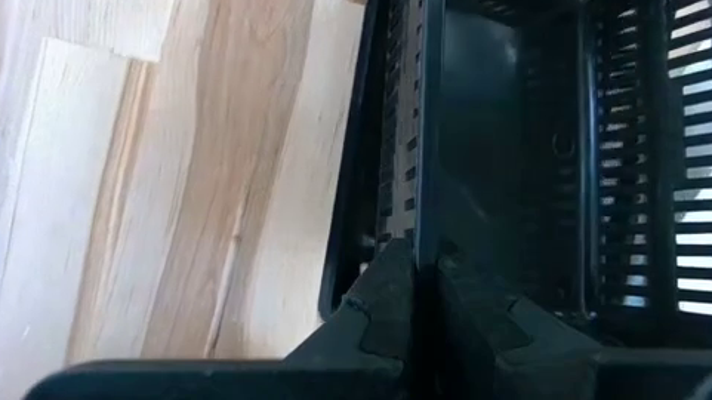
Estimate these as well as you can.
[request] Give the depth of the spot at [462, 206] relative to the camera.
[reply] 19 cm.
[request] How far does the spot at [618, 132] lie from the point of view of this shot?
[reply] 19 cm.
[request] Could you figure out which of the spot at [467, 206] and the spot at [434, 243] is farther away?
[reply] The spot at [467, 206].
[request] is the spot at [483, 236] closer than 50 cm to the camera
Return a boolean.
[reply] True
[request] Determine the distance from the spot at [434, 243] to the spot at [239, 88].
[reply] 13 cm.
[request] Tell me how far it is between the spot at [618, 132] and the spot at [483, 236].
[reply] 7 cm.
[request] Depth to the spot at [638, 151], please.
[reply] 19 cm.
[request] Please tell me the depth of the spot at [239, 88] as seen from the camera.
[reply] 20 cm.
